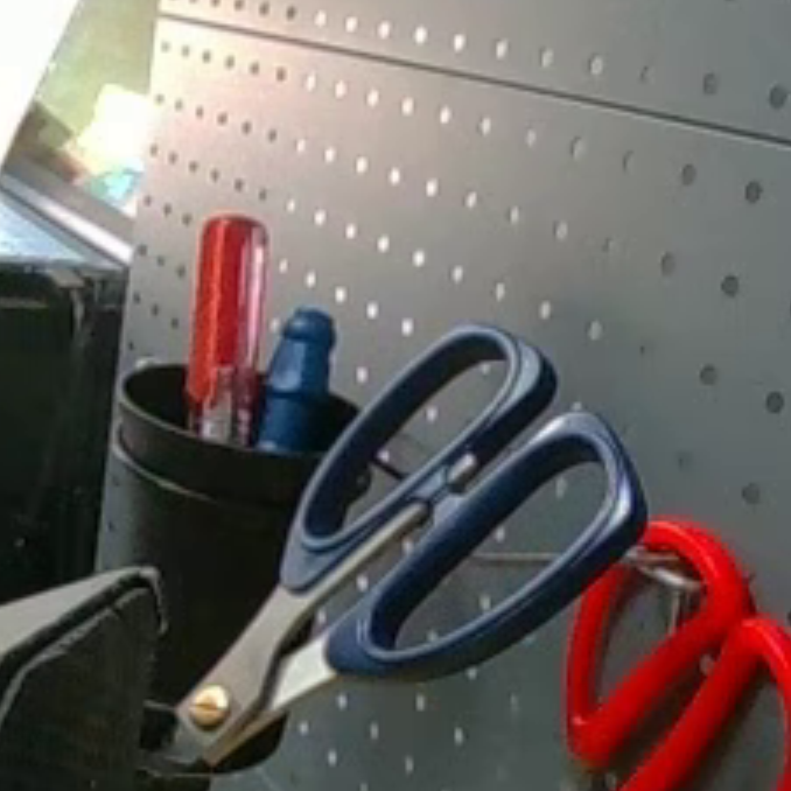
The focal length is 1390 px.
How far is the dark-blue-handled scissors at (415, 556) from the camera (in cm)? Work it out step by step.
True size: about 11.1 cm
Edges: (193, 766), (567, 413)
Apparent size = sqrt((567 - 193)^2 + (766 - 413)^2) = 514 px
Distance from the camera = focal length * true size / apparent size = 1390 * 11.1 / 514 = 30.0 cm
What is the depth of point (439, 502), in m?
0.293
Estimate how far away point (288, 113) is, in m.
0.542
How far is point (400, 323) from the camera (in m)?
0.475
